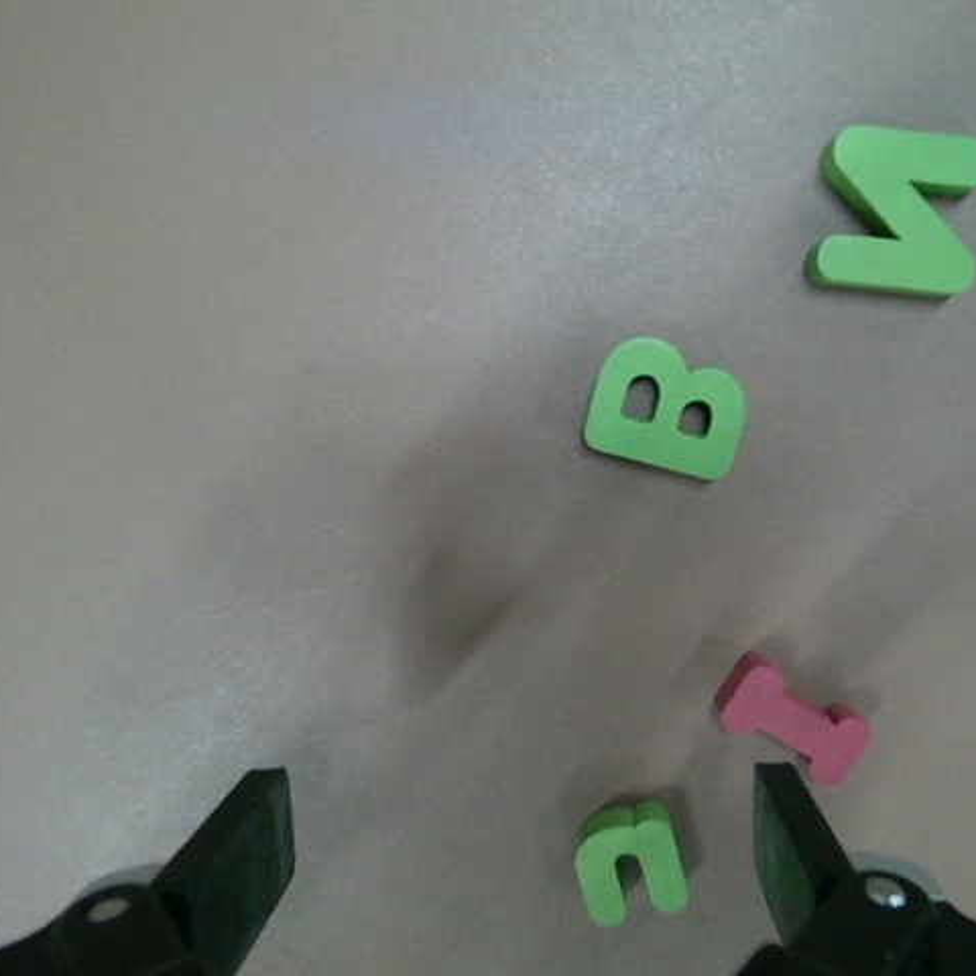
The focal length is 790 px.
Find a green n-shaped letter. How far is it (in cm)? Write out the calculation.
Pixel: (881, 171)
Endpoints: (890, 291), (913, 134)
Size in the image = sqrt((913 - 890)^2 + (291 - 134)^2) = 159 px
True size: about 3.0 cm
Distance = focal length * true size / size in the image = 790 * 3.0 / 159 = 14.9 cm
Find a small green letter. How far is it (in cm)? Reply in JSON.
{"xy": [623, 832], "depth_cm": 17.5}
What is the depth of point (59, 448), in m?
0.168
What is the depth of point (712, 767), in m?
0.182
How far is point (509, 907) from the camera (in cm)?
18.8
